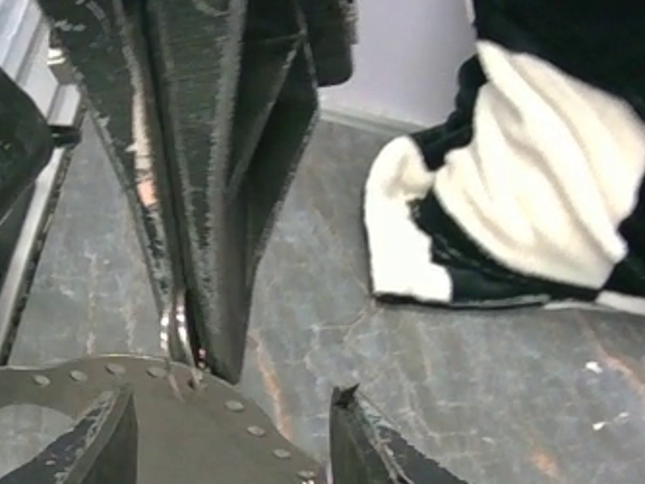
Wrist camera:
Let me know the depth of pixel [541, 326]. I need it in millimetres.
~601 mm
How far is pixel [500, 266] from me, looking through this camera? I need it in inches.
~23.1 in
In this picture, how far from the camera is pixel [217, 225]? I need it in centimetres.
~16.8 cm
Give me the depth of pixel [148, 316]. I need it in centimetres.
~50.4 cm
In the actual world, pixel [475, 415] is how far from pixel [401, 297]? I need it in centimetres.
~9.1 cm
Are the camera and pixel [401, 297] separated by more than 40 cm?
yes
